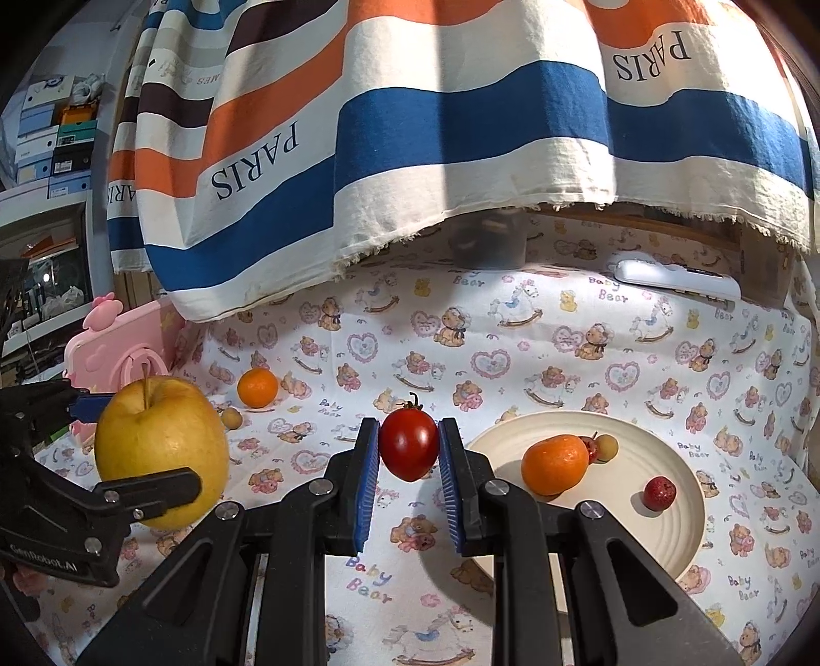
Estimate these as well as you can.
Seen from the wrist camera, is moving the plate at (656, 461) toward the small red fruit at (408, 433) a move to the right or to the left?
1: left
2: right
1
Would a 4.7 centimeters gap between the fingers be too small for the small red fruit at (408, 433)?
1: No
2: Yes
1
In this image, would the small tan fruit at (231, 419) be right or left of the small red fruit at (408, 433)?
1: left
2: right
1
